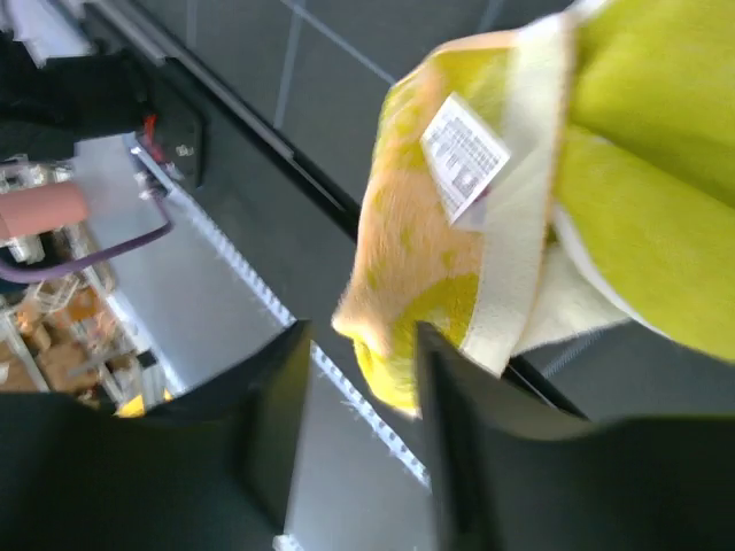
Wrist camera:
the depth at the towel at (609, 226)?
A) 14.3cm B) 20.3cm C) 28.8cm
A
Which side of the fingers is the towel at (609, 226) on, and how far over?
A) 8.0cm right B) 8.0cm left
A
